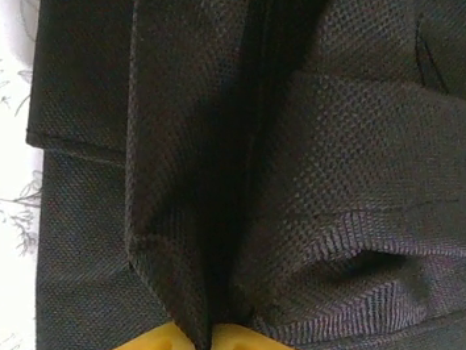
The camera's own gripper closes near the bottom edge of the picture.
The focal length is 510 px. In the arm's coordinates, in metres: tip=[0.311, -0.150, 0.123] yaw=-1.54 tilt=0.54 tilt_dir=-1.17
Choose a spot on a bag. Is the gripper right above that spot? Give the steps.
Bag: at (317, 113)
Going straight down, the gripper lands at: (105, 244)
Gap right in the image ≈ 0.030 m
Gap up in the image ≈ 0.039 m
Image right, in the arm's axes = (cos(yaw), sin(yaw)) = (cos(-1.54), sin(-1.54)) = (0.031, -1.000)
Image up, in the arm's axes = (-sin(yaw), cos(yaw)) = (1.000, 0.031)
Move = gap right × image right + gap up × image up = 0.030 × (0.031, -1.000) + 0.039 × (1.000, 0.031) = (0.040, -0.029) m
New position = tip + move = (0.311, -0.150) + (0.040, -0.029) = (0.351, -0.179) m
Length of the move = √(0.040² + (-0.029)²) = 0.049 m
Lined up (within 0.02 m)? 0.049 ≥ 0.02, so no
